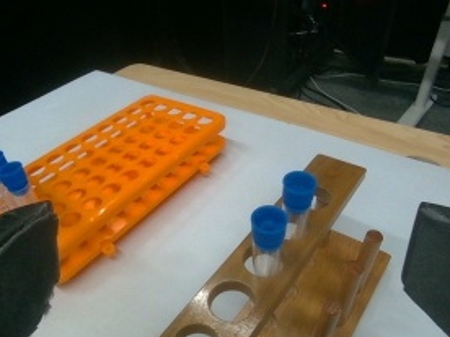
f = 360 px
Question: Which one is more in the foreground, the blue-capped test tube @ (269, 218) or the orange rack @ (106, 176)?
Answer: The blue-capped test tube

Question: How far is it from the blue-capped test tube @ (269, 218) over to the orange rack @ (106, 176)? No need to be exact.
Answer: 20 cm

